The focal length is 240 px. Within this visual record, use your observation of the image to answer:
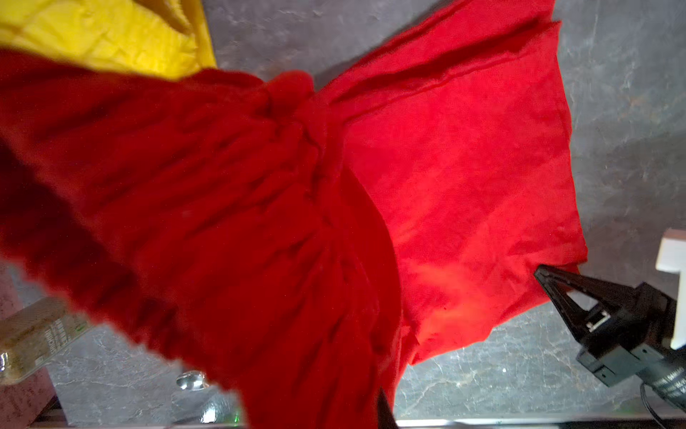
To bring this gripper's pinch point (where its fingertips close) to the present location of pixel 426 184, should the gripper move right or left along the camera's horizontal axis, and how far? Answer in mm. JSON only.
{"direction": "right", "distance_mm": 96}

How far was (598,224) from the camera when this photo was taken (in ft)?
0.964

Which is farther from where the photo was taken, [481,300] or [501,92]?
[481,300]

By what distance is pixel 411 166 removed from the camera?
0.263 meters

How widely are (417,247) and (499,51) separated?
7.88 inches

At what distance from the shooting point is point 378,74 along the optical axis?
24.5 cm

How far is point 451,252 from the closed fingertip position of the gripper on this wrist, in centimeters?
22.4

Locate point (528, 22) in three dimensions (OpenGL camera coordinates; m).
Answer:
(0.182, 0.172, -0.233)

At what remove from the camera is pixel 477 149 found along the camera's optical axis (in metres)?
0.261

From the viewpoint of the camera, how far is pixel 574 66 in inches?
9.91

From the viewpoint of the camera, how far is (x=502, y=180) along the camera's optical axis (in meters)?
0.263

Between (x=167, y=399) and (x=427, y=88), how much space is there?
52.7cm

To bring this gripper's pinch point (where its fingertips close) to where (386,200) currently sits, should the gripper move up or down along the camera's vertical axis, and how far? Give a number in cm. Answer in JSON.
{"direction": "up", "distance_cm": 6.3}

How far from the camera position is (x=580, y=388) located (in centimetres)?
35.6

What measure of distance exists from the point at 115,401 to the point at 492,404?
56.9 cm

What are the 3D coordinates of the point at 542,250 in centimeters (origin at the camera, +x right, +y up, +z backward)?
(23.6, -4.1, -28.2)

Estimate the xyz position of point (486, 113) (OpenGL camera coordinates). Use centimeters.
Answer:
(15.4, 9.8, -25.4)

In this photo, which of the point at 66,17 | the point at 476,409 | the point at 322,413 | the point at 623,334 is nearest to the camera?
the point at 322,413

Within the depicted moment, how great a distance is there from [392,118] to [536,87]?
0.494ft

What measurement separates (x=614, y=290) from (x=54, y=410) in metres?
0.763

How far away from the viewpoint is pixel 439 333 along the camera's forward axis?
299 millimetres

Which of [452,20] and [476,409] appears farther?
[476,409]

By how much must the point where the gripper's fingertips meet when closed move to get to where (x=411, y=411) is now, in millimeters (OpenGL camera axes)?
(109, -232, -273)

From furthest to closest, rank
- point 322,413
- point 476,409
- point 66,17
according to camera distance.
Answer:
1. point 476,409
2. point 66,17
3. point 322,413

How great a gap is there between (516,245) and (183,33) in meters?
0.398

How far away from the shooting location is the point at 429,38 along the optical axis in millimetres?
236
